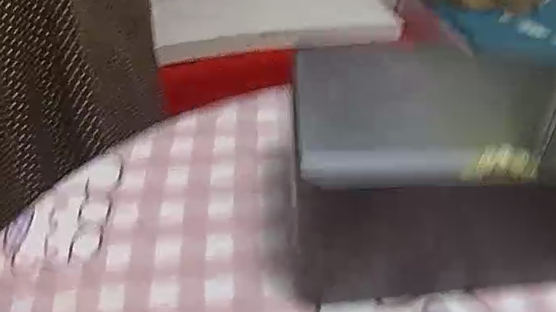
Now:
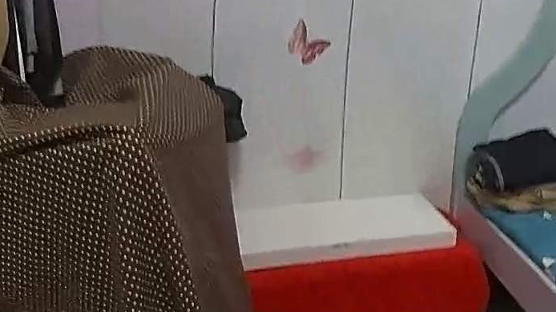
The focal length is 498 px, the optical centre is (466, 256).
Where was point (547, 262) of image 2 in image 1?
hidden
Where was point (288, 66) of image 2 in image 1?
out of view
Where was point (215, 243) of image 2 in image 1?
[123, 27]
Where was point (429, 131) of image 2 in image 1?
out of view
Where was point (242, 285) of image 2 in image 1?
[154, 78]
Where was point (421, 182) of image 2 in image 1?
out of view
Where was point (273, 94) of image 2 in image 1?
out of view
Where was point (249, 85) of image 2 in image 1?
out of view
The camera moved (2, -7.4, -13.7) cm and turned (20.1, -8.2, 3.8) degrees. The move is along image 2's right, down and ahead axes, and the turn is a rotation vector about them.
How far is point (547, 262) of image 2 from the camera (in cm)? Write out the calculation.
Match in image 1: hidden, so can't triangulate
Depth: about 125.6 cm
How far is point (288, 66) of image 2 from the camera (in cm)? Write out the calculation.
Match in image 1: out of view, so can't triangulate
Depth: about 130.2 cm
